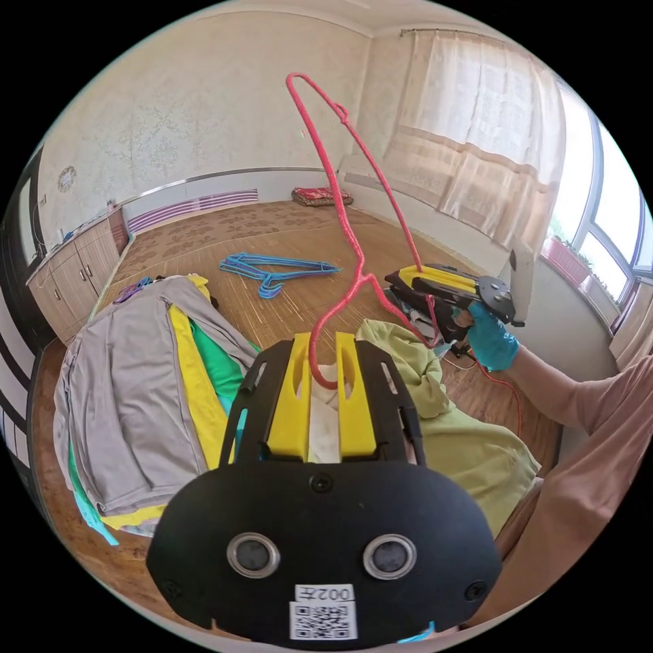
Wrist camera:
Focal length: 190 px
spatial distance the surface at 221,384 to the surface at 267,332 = 19.0cm
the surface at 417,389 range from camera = 38.0cm
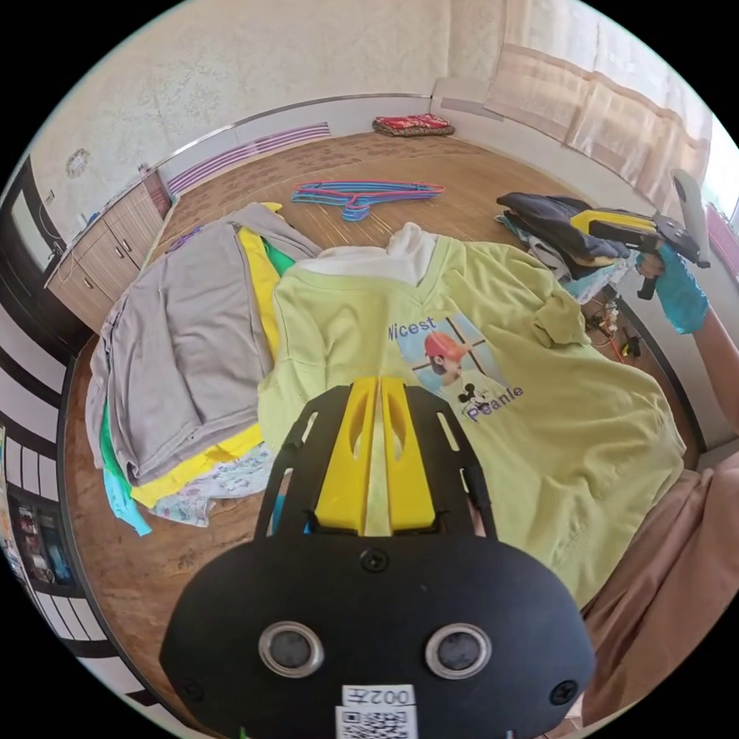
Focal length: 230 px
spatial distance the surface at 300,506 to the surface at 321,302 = 32.5cm
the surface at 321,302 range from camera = 34.9cm
